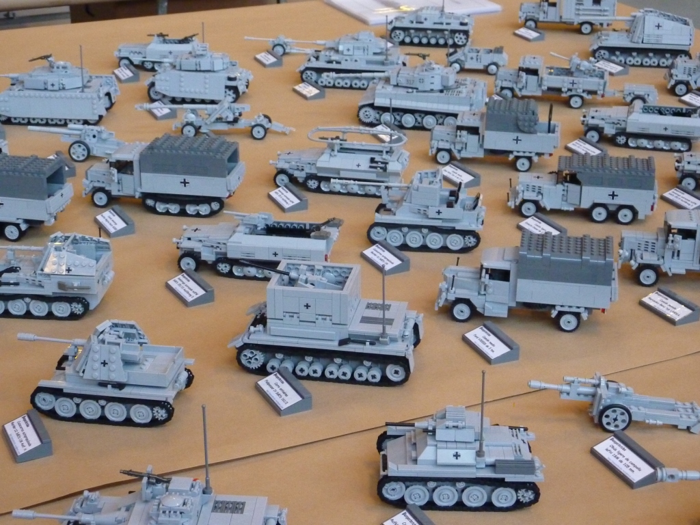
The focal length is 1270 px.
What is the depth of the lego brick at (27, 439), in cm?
113.7
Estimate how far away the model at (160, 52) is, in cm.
222.9
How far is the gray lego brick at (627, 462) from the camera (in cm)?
110.5
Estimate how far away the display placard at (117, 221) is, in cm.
161.0
